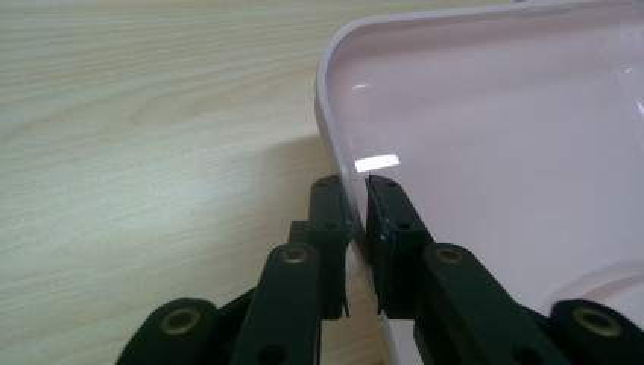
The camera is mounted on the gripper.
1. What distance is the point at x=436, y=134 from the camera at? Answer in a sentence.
The camera is 17.9cm from the point at x=436, y=134.
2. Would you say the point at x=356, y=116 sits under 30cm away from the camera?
Yes.
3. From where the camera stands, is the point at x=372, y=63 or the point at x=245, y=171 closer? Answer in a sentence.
The point at x=372, y=63 is closest.
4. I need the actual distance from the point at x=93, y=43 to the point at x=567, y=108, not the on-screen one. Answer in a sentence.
My estimate is 28.4cm.
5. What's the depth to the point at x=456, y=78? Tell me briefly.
Somewhere near 18.2cm.
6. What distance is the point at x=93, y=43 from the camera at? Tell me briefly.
19.0cm from the camera.
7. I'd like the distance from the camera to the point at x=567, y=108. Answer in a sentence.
I'd estimate 19.8cm.
